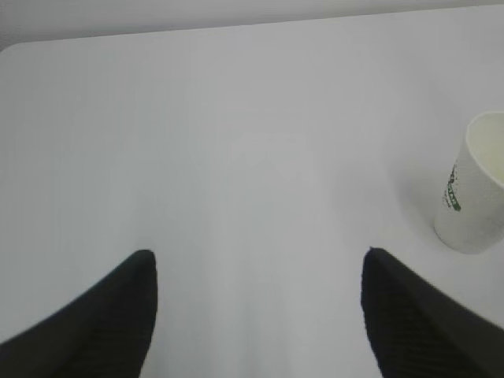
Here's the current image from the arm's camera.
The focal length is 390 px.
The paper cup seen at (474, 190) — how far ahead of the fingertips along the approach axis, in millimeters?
Approx. 187 mm.
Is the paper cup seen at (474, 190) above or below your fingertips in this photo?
Above.
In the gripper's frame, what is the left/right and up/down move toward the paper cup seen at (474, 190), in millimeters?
174 mm to the right / 50 mm down.
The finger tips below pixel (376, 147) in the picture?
Yes.
